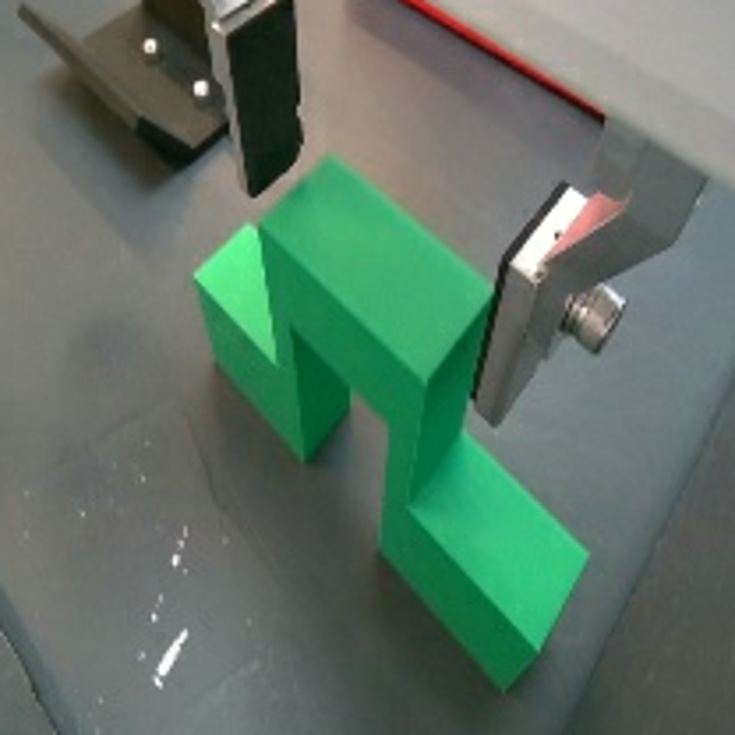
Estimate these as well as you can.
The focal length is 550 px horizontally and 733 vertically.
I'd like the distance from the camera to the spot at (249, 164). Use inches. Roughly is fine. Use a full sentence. The camera is separated from the spot at (249, 164) by 6 inches.
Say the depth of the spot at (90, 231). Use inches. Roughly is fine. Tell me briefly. The spot at (90, 231) sits 11 inches from the camera.
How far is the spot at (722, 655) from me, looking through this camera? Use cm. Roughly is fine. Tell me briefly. The spot at (722, 655) is at a depth of 17 centimetres.
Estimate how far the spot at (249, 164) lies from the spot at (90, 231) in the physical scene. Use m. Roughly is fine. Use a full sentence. The distance of the spot at (90, 231) from the spot at (249, 164) is about 0.17 metres.
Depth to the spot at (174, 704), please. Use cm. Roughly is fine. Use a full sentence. Looking through the camera, the spot at (174, 704) is about 19 centimetres away.
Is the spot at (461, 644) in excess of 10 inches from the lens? No
